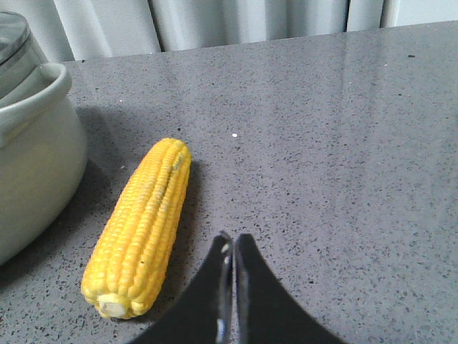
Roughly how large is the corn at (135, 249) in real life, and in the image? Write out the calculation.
Real span ≈ 15.1 cm
Endpoints: (106, 317), (182, 142)
Span in the image = √((182 - 106)² + (317 - 142)²) = 191 px
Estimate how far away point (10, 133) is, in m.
0.224
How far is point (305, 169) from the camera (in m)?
0.318
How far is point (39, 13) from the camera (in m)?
0.558
